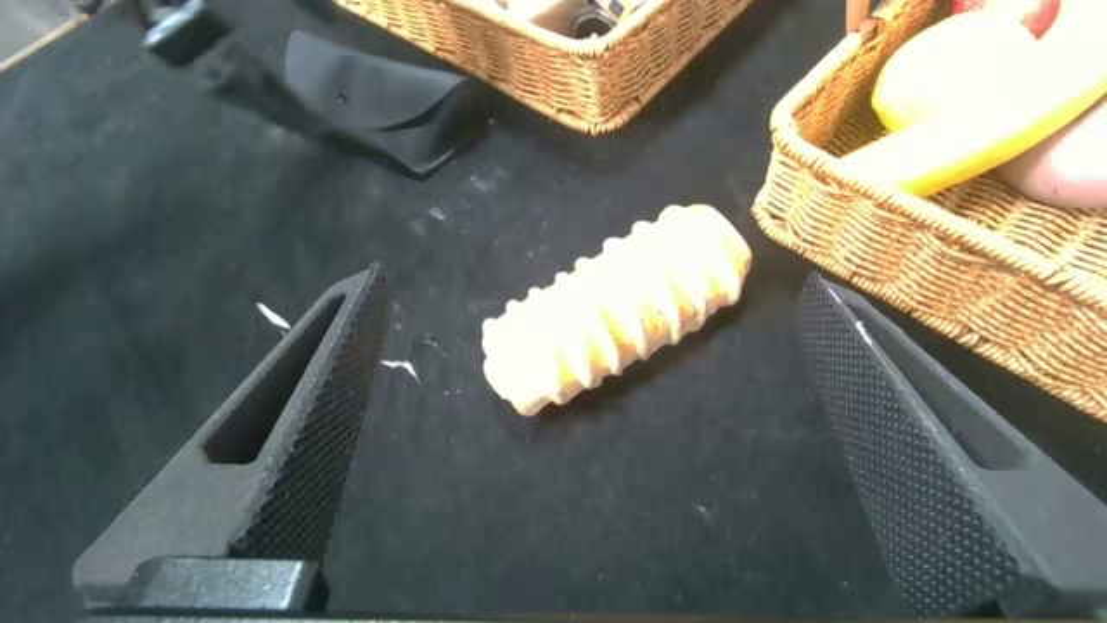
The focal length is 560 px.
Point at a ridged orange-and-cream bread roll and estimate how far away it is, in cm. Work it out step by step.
Pixel: (640, 295)
Edges: (486, 378), (740, 235)
Apparent span = √((740 - 486)² + (378 - 235)²) = 291 px
Physical span ≈ 14.6 cm
Distance from the camera = focal length × physical span / apparent span = 560 × 14.6 / 291 = 28.1 cm
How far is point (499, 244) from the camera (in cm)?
34.4
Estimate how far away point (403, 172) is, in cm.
38.9
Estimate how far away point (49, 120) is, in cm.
49.8
